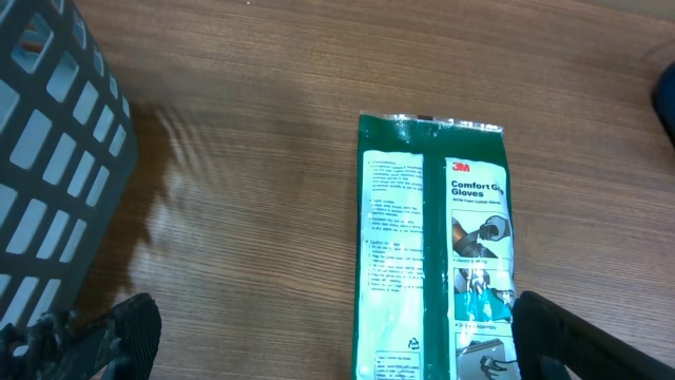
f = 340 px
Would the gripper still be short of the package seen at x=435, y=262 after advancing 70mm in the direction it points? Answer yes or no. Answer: yes
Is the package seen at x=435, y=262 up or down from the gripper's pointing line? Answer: down
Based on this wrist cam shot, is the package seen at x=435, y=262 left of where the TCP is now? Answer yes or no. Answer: no
